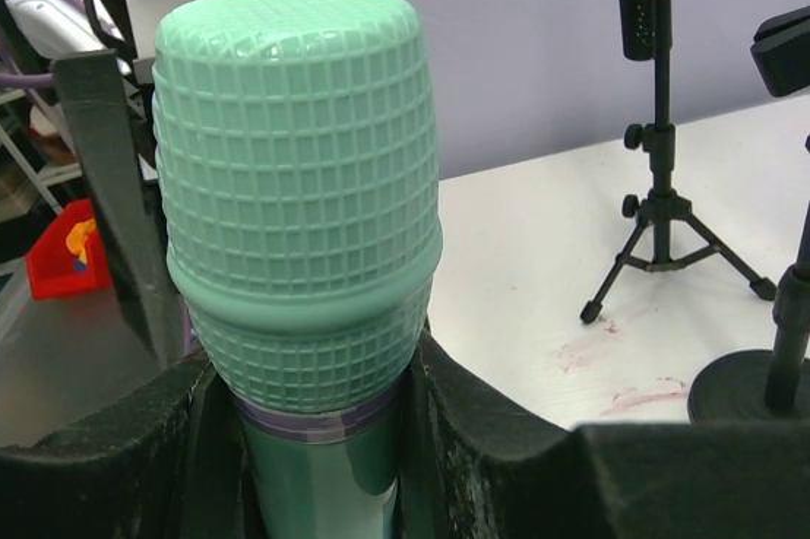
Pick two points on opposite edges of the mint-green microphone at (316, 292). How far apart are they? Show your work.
Actual size ≈ 3.6 cm
Endpoints: (185, 299), (431, 287)
Size in pixels = √((431 − 185)² + (299 − 287)²) = 246 px
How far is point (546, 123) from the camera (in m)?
0.787
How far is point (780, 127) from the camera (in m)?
0.657
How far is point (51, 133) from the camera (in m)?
2.248
